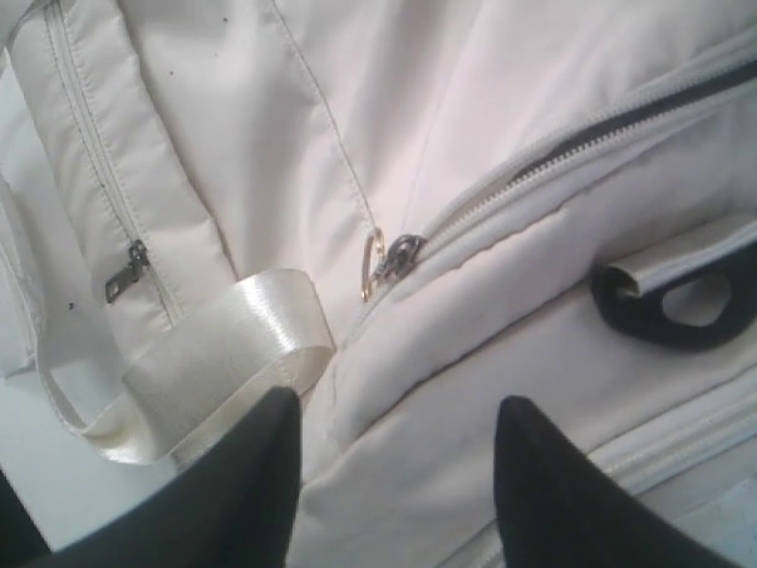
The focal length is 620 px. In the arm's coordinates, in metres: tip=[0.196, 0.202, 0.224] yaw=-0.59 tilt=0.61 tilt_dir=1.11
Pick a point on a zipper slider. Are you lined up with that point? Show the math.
Zipper slider: at (129, 275)
Spot straight below the gripper: (406, 437)
Error right in the picture ~ -0.132 m
Error up in the picture ~ 0.067 m
Picture right, in the arm's axes = (cos(yaw), sin(yaw)) = (cos(-0.59), sin(-0.59)) = (0.831, -0.556)
Picture up, in the arm's axes = (-sin(yaw), cos(yaw)) = (0.556, 0.831)
Move = error right * picture right + error up * picture up = -0.132 * (0.831, -0.556) + 0.067 * (0.556, 0.831) = (-0.072, 0.129) m
New position = tip + move = (0.196, 0.202) + (-0.072, 0.129) = (0.124, 0.331) m
Length of the move = sqrt((-0.072)**2 + 0.129**2) = 0.148 m
Lined up (within 0.02 m)? 0.148 >= 0.02, so no
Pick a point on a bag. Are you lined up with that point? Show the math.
Bag: at (506, 172)
Spot straight below the gripper: (406, 437)
Error right in the picture ~ 0.025 m
Error up in the picture ~ 0.062 m
Picture right, in the arm's axes = (cos(yaw), sin(yaw)) = (cos(-0.59), sin(-0.59)) = (0.831, -0.556)
Picture up, in the arm's axes = (-sin(yaw), cos(yaw)) = (0.556, 0.831)
Move = error right * picture right + error up * picture up = 0.025 * (0.831, -0.556) + 0.062 * (0.556, 0.831) = (0.055, 0.038) m
New position = tip + move = (0.196, 0.202) + (0.055, 0.038) = (0.251, 0.240) m
Length of the move = sqrt(0.055**2 + 0.038**2) = 0.067 m
Lined up (within 0.02 m)? 0.067 >= 0.02, so no
